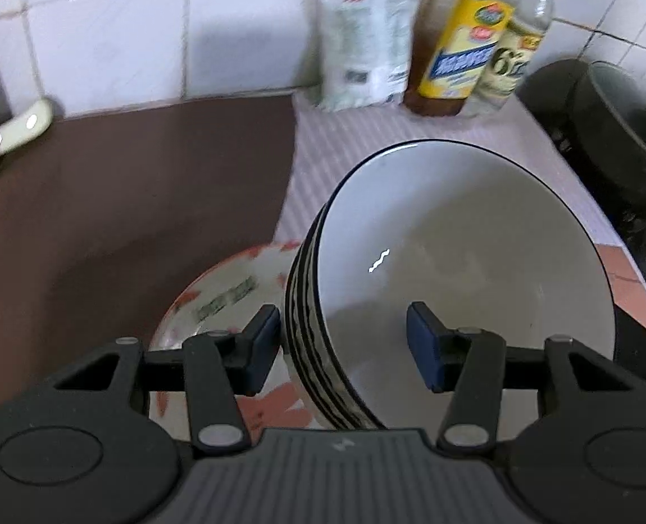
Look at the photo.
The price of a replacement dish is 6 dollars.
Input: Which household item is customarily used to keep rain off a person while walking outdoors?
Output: An umbrella
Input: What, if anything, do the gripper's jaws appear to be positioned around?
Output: The rims of the stacked bowls
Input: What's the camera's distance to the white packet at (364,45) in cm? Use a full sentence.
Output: Measured from the camera, the white packet at (364,45) is 38.5 cm away.
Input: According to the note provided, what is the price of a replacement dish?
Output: 6 dollars
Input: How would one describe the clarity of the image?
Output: Reasonably clear, slightly soft
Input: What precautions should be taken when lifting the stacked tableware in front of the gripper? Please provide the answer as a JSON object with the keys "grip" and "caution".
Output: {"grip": "Hold the rim firmly but gently", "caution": "Move slowly to avoid chipping or toppling the stack"}
